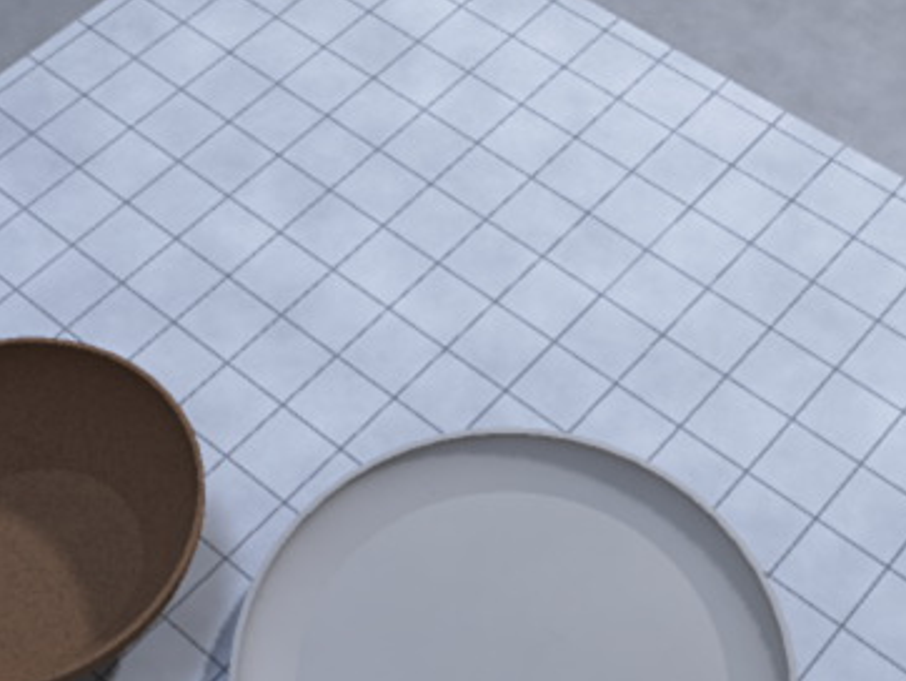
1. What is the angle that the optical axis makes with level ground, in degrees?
54 deg.
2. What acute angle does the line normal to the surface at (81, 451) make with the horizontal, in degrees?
44 deg.
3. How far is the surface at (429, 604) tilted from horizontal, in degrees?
0 deg.
